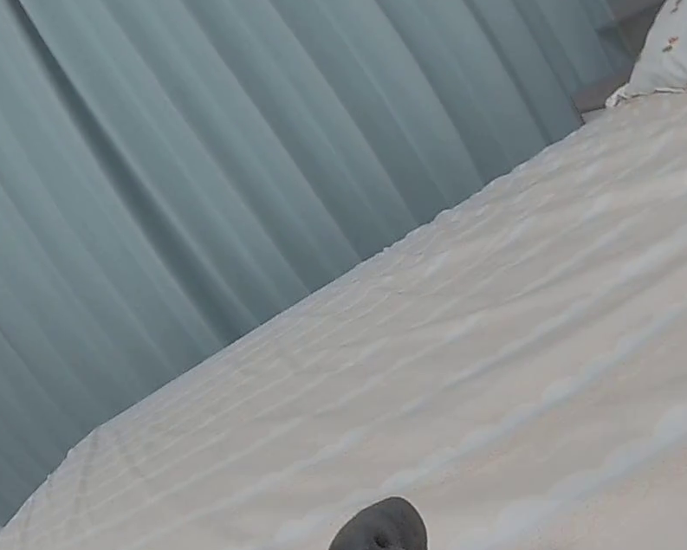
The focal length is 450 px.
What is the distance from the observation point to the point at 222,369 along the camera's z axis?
33.81 inches

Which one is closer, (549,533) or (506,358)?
(549,533)

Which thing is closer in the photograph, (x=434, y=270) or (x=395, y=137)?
(x=434, y=270)

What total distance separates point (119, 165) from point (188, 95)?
305mm

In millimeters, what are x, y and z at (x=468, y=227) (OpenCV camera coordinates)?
(199, -78, 707)

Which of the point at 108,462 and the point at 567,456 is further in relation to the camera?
the point at 108,462

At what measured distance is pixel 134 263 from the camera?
132.8 centimetres

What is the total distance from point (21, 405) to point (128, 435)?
42.63 inches

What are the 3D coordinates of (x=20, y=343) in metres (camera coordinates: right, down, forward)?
(-1.190, 0.223, 1.432)

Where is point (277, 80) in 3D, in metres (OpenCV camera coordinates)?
(-0.181, -0.534, 1.195)

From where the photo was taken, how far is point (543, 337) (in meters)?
0.30

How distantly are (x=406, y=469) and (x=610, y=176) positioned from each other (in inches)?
18.23

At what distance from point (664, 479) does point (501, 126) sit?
1.21m

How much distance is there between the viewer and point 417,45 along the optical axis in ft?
3.80

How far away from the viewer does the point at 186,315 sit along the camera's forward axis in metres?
1.35

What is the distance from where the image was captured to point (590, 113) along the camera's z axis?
1178 mm

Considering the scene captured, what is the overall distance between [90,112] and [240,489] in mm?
1302

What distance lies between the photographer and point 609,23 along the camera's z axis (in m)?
1.12

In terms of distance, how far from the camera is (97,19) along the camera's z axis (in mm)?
1162

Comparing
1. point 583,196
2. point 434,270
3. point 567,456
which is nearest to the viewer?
point 567,456

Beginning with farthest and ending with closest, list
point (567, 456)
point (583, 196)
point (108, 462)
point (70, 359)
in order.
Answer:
point (70, 359), point (108, 462), point (583, 196), point (567, 456)

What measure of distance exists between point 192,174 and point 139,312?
1.533ft

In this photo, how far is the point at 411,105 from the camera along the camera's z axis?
1199mm
